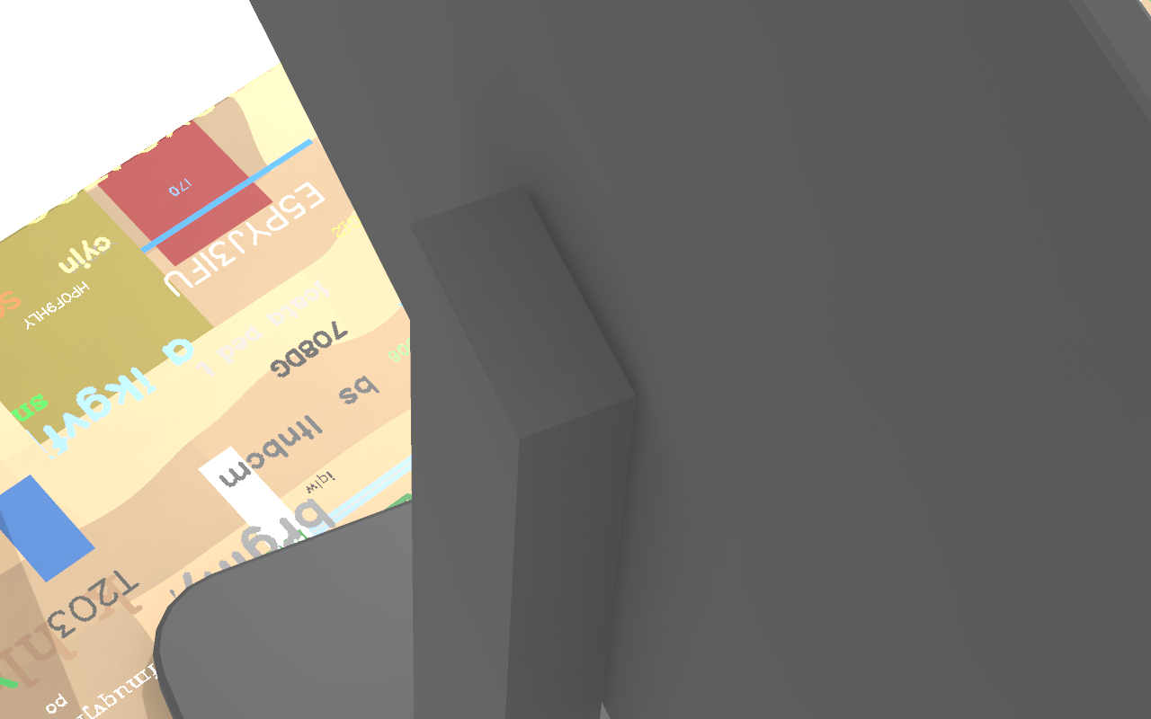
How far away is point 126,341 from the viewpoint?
92.2 cm

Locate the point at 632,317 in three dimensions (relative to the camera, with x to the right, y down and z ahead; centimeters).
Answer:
(1.1, -0.8, 58.0)

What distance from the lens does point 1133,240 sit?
36.6 cm

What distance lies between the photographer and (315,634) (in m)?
0.860

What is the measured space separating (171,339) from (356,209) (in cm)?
15.8

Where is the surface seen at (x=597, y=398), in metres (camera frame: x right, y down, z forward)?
(0.004, 0.008, 0.590)

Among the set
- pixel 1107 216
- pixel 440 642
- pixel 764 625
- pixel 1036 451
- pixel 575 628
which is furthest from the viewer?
pixel 440 642

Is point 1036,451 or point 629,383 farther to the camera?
point 629,383

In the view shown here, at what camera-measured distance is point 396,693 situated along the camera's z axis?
2.794 feet

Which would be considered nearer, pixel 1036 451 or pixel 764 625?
pixel 1036 451

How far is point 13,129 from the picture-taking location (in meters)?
2.098

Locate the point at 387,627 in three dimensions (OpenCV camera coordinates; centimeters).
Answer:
(-5.4, 7.7, 86.3)

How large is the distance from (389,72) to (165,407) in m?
0.242

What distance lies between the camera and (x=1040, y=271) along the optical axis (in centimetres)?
39.5

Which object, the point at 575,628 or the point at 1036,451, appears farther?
the point at 575,628

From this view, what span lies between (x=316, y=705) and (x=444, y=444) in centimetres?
21.8

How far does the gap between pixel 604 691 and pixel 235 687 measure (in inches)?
6.96

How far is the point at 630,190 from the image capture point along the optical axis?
55.3cm

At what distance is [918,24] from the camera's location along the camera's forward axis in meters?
0.405

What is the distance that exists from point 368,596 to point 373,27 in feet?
0.736

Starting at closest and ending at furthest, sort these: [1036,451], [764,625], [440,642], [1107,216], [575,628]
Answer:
1. [1107,216]
2. [1036,451]
3. [764,625]
4. [575,628]
5. [440,642]

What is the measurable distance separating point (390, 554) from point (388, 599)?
15 mm

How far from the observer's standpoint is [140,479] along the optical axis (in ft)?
2.941
